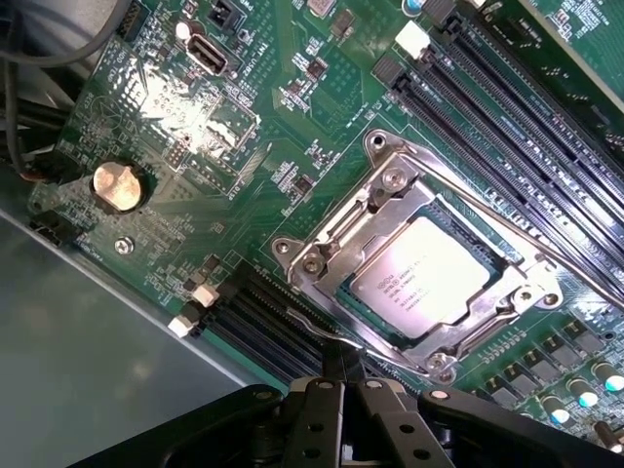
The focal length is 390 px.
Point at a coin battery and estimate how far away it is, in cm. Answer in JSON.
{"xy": [118, 184], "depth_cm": 15.2}
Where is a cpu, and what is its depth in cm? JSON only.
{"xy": [427, 277], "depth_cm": 14.9}
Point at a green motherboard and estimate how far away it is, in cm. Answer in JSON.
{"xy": [194, 108], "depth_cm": 14.2}
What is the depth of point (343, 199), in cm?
14.9
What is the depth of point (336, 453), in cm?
7.3
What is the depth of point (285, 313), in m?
0.170
